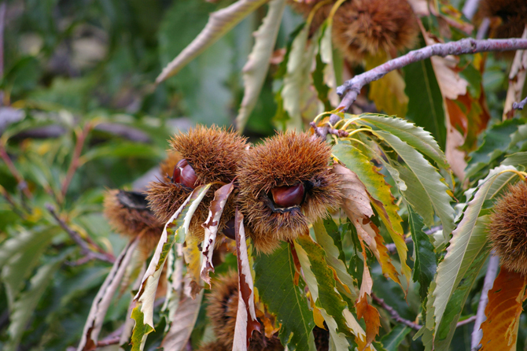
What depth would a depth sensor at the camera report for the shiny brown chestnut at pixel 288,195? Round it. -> 35 cm.
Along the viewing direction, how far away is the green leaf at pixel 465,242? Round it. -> 35 cm.
